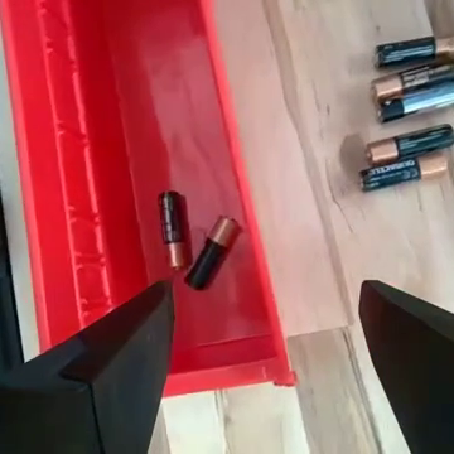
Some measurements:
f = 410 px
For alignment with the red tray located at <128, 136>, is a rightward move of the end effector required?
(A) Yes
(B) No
(B)
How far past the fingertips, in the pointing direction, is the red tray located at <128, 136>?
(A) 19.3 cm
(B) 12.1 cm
(A)
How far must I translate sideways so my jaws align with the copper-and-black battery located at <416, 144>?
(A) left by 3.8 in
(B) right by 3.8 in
(B)
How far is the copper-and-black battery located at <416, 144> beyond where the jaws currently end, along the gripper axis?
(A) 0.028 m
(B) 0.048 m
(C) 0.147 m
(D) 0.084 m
(C)
